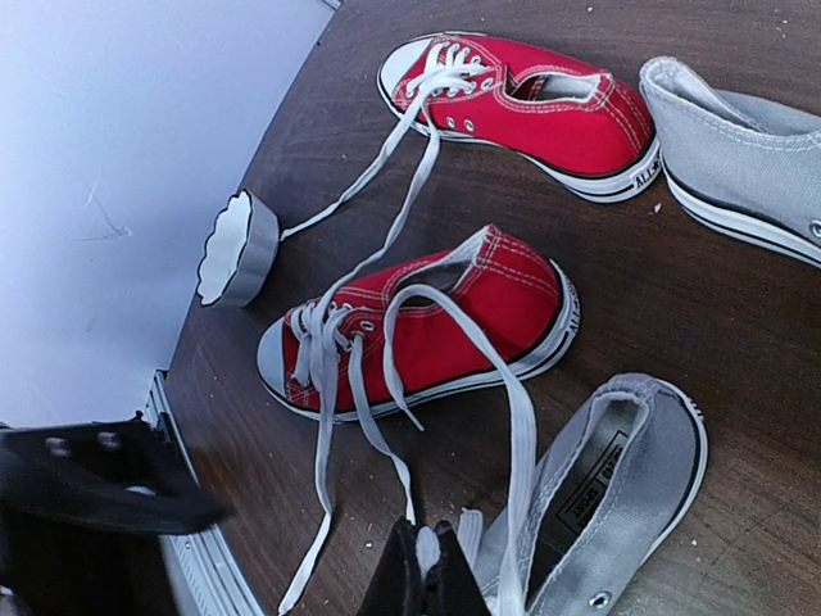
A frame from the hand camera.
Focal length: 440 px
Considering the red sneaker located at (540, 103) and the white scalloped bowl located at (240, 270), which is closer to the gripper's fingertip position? The red sneaker
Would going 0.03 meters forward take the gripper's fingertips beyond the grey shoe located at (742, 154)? No
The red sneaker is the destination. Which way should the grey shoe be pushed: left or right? Left
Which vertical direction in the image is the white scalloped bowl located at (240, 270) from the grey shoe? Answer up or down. Down
